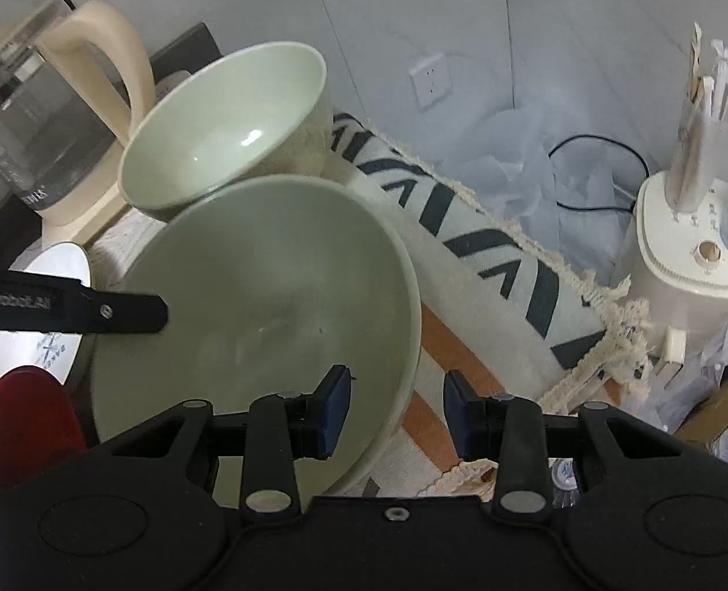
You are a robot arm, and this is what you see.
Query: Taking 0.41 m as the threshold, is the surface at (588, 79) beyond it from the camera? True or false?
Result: true
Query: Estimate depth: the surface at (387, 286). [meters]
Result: 0.151
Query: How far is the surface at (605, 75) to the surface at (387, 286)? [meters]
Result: 0.758
